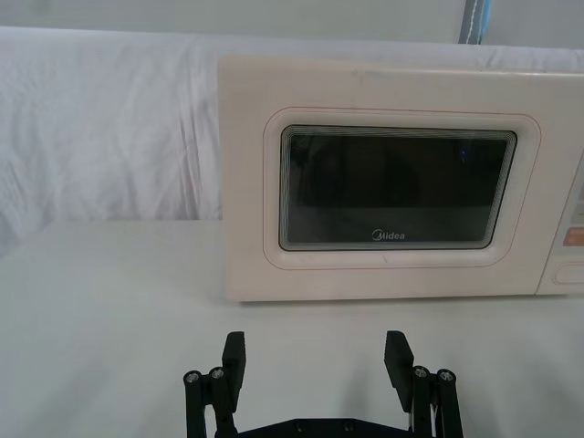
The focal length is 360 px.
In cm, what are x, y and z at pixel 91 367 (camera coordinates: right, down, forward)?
(-18.8, 13.8, 33.2)

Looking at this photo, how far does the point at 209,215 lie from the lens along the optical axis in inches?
27.71

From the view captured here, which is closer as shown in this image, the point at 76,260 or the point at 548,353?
the point at 548,353

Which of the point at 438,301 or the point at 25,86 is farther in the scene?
the point at 25,86

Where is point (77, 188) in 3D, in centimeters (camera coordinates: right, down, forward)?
(-40.6, -5.6, 66.9)

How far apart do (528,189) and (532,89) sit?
0.10m

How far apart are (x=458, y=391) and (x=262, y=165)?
26.4 centimetres

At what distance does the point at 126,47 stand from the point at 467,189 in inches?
22.41

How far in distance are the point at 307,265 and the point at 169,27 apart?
0.69m

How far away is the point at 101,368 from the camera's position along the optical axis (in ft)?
1.09

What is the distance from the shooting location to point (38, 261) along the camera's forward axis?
493 millimetres

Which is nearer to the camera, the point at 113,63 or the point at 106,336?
the point at 106,336

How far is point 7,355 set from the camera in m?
0.34

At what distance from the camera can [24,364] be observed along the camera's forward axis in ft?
1.09

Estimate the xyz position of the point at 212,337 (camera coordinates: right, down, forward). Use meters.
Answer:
(-0.086, 0.122, 0.371)

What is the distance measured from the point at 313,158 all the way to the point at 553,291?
33.6cm

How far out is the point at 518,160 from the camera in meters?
0.35

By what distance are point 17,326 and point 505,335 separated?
51.4 cm

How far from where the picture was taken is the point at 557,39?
0.87m

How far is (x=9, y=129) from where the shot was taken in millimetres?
619

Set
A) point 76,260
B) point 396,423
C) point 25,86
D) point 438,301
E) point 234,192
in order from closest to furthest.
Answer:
point 396,423, point 234,192, point 438,301, point 76,260, point 25,86

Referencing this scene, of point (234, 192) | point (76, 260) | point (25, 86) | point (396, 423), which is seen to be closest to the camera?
point (396, 423)

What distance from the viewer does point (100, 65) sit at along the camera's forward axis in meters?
0.60
